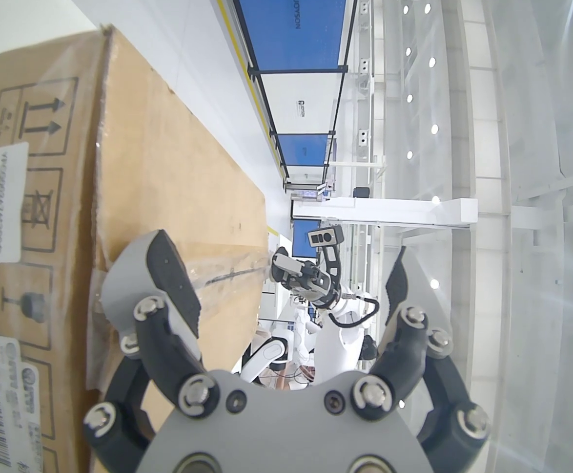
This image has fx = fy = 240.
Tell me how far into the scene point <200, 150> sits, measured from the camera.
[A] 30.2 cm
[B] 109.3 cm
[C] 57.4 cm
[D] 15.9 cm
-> D
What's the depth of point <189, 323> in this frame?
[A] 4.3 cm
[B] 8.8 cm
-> B
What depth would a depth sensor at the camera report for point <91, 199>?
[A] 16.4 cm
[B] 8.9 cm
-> B
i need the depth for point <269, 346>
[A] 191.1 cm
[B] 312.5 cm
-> A
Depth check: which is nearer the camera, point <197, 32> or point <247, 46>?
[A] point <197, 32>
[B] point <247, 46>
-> A
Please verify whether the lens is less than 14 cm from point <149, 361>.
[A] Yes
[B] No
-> A
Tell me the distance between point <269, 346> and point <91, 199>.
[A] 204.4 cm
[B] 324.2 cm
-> A
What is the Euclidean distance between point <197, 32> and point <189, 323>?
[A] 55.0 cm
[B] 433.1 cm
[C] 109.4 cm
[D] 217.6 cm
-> D
